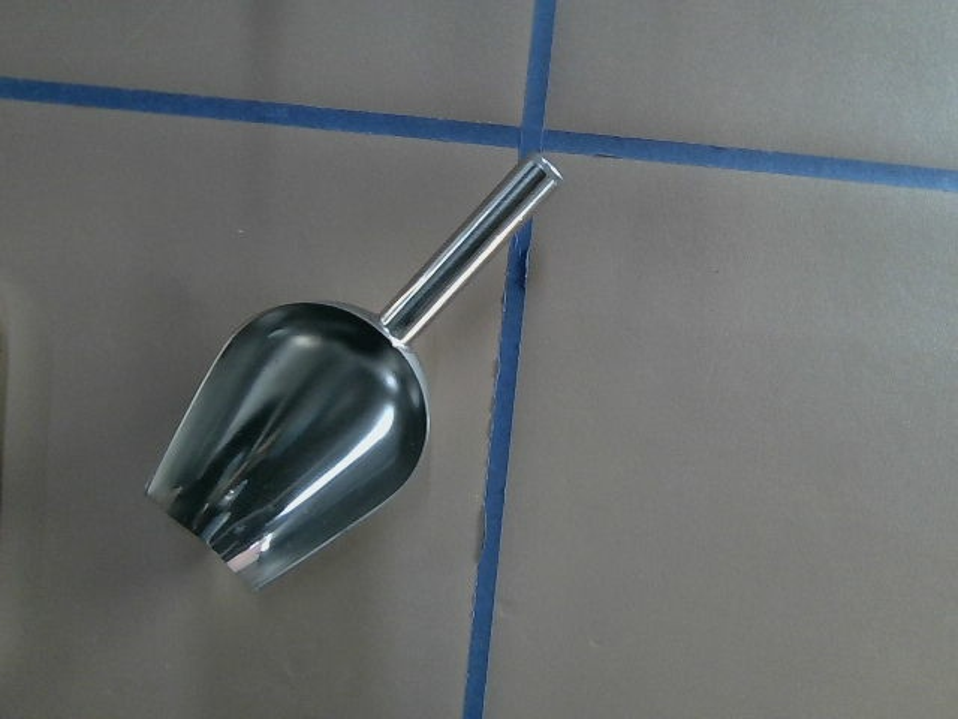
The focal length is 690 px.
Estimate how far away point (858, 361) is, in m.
0.339
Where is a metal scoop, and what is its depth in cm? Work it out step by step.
Position in the image: (300, 433)
Opposite edges: (205, 541), (536, 156)
Apparent size = √((536 − 205)² + (541 − 156)²) = 508 px
Real size ≈ 23.3 cm
Depth = focal length × real size ÷ apparent size = 690 × 23.3 ÷ 508 = 31.6 cm
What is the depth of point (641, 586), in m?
0.347
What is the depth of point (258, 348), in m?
0.296
